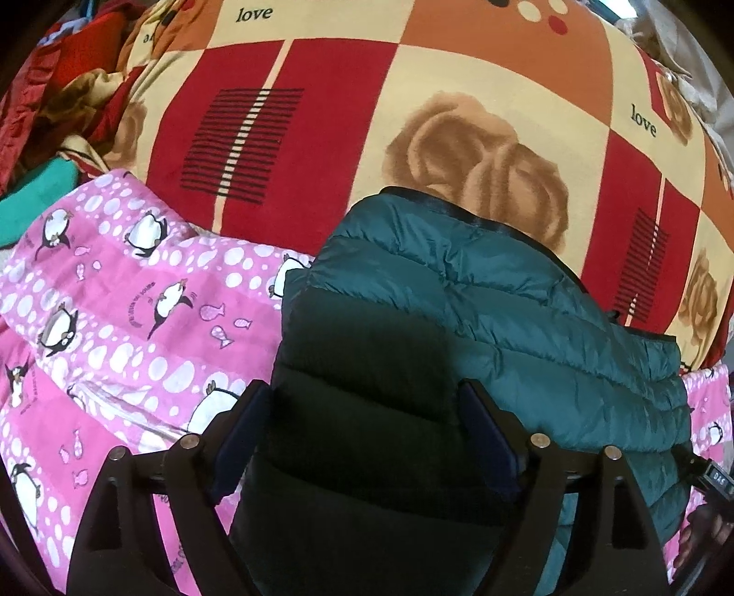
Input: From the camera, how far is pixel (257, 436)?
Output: 8.8cm.
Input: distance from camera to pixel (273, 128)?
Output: 23.8cm.
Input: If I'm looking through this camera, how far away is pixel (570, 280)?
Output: 15.6cm.
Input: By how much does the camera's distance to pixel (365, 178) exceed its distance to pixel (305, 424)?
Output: 14.4cm.
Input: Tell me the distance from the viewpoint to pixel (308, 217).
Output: 25.5cm.
